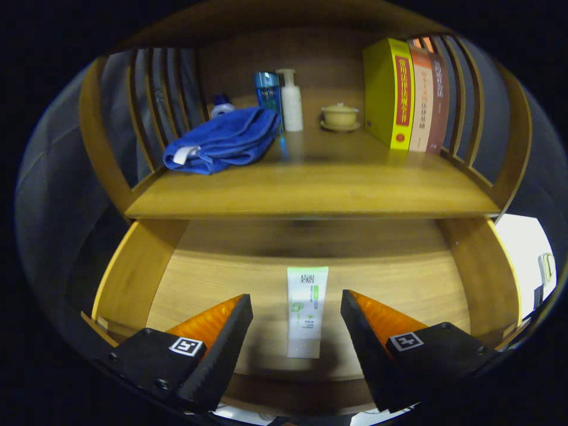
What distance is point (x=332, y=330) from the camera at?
approximately 18.6 centimeters
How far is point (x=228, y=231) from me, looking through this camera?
approximately 34.1 centimeters
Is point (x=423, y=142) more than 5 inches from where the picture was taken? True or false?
true
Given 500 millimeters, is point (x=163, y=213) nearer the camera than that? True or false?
true
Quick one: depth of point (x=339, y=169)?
approximately 23.6 centimeters
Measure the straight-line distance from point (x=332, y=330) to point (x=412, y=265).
approximately 16.4 centimeters
